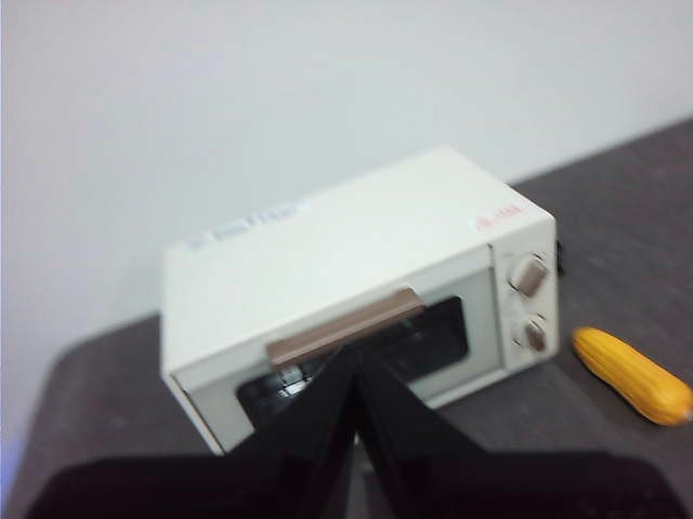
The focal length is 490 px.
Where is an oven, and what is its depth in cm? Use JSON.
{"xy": [325, 249], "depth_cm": 47.7}
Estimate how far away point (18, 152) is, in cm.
65.6
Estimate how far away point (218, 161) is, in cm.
73.3
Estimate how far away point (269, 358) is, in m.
0.393
